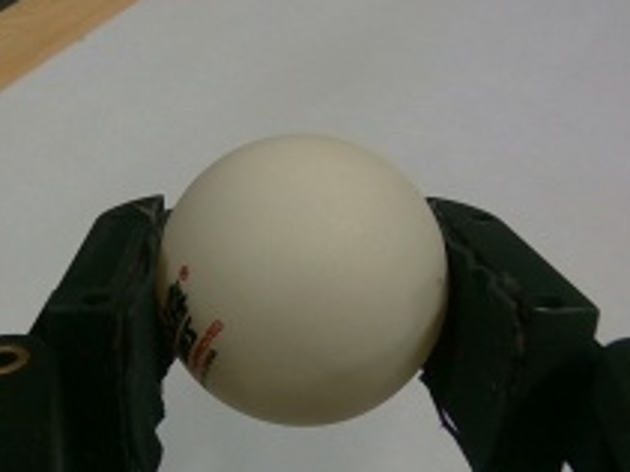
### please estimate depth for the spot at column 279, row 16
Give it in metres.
0.409 m.

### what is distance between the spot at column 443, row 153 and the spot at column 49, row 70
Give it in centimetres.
23.4 cm.

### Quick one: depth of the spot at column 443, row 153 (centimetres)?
34.4 cm.

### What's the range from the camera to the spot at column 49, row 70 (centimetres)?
37.4 cm.

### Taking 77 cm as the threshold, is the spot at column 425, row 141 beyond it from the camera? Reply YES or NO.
NO.

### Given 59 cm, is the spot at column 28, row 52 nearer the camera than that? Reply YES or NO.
YES.

